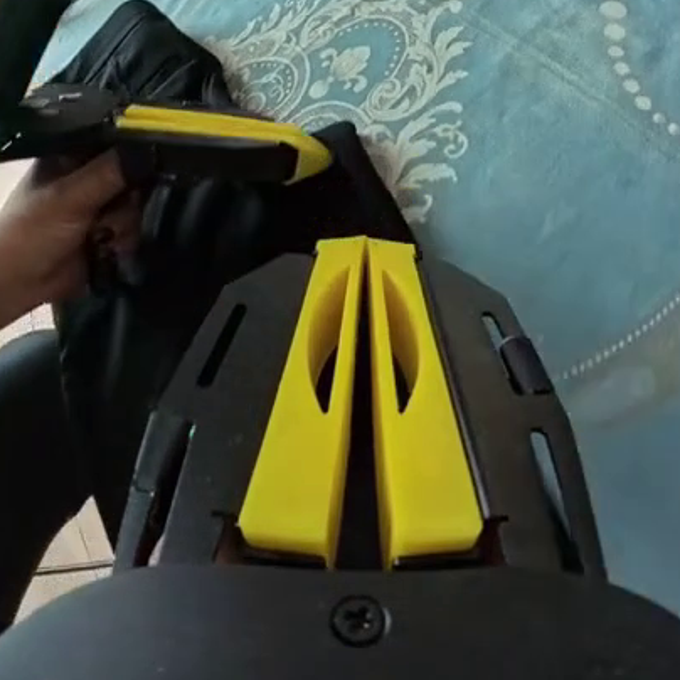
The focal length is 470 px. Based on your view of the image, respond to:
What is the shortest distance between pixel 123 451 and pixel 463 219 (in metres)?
0.260

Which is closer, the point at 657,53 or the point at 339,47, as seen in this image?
the point at 657,53

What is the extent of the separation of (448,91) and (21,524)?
48.9 centimetres

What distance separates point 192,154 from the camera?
0.657 feet

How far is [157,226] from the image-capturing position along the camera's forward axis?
0.313m

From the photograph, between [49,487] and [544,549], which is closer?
[544,549]

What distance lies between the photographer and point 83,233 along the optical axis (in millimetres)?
232

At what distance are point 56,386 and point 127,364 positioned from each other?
10.5 centimetres

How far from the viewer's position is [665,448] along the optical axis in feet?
0.605

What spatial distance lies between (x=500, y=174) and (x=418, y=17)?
157 millimetres

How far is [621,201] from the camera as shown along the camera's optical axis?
0.213 m

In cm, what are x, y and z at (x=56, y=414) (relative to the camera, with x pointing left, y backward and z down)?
(23.6, -35.8, 6.9)

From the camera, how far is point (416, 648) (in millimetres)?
48

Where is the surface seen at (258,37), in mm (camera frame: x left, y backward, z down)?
(77, -362, -266)

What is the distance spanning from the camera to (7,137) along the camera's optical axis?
7.12 inches

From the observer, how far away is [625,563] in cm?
18.1

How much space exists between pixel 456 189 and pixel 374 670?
0.250 meters

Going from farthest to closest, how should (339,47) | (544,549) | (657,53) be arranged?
(339,47) > (657,53) > (544,549)

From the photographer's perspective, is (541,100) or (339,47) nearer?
(541,100)

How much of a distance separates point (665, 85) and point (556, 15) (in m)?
0.092

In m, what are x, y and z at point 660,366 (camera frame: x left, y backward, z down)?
(-0.149, -0.192, 0.017)

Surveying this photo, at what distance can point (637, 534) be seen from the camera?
0.598ft

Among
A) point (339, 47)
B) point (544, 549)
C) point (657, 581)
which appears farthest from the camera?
point (339, 47)
